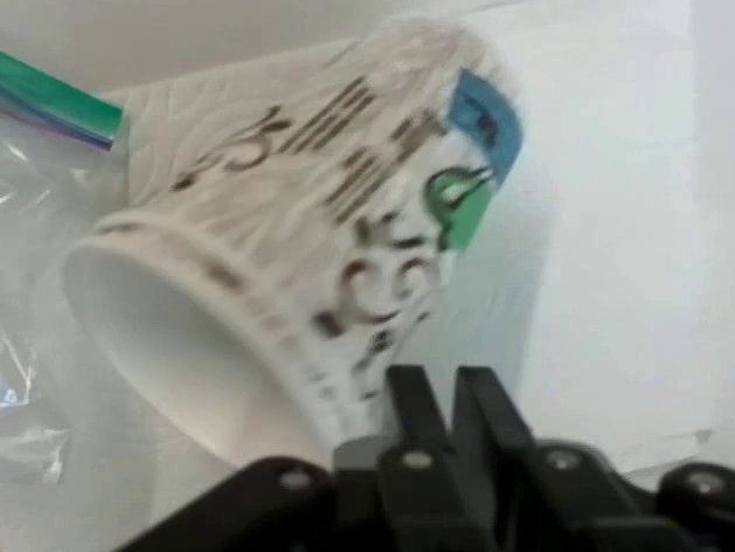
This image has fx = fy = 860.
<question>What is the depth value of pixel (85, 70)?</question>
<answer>26.5 cm</answer>
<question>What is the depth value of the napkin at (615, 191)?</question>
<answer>32.5 cm</answer>
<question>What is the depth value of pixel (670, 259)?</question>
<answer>33.9 cm</answer>
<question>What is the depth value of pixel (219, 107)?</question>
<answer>27.9 cm</answer>
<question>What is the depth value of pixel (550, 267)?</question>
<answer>32.6 cm</answer>
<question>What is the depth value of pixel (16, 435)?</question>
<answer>28.6 cm</answer>
